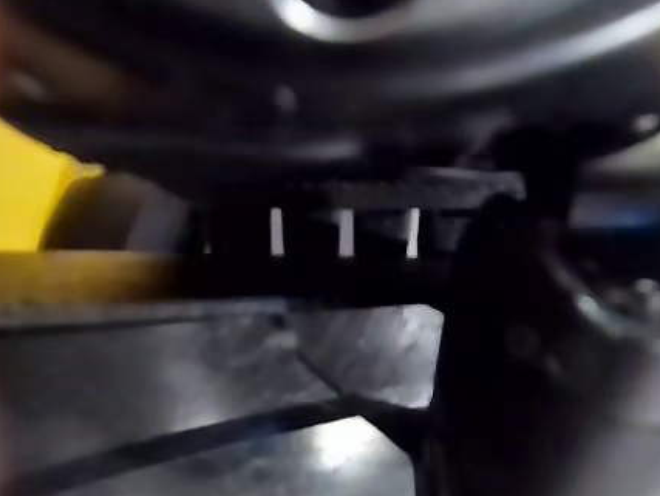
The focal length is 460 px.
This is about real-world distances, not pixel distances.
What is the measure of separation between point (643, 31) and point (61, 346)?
8.2 cm

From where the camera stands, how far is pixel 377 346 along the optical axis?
3.37 inches

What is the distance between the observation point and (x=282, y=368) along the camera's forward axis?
81 mm

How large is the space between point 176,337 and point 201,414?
1.6cm

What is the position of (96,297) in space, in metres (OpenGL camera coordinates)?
(-0.035, -0.008, -0.072)

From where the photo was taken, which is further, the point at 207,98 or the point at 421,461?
the point at 421,461

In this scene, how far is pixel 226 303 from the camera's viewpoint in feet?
0.244

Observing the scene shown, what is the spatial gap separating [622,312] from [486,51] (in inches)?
1.08

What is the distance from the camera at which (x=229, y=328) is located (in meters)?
0.076

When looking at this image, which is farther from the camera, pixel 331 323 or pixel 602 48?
pixel 331 323

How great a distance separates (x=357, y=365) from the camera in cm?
8.5

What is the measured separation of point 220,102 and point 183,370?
46mm

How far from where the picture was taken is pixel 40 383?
0.072 metres

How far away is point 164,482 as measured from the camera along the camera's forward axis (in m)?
0.081

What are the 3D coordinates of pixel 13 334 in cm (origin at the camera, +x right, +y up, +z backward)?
(-4.7, -1.3, -7.0)

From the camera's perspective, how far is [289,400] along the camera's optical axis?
3.30 inches

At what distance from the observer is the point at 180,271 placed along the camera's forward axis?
0.268 feet

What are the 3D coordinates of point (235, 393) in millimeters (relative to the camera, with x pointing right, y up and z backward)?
(-17, -26, -80)

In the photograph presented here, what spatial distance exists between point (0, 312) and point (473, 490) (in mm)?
72
